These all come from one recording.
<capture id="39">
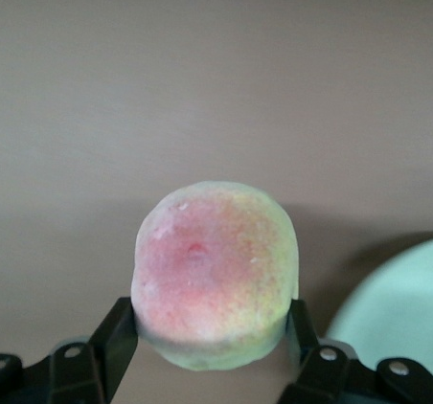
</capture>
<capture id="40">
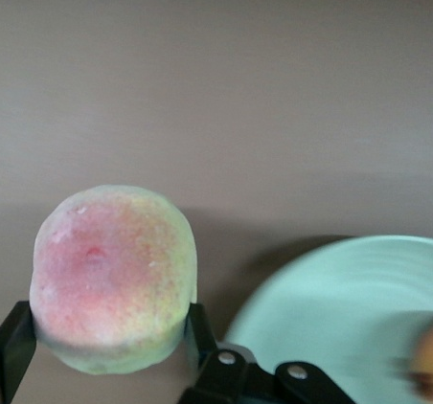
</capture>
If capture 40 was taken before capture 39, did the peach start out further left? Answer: yes
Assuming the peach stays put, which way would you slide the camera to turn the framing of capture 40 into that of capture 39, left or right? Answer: left
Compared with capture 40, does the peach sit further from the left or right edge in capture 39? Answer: left
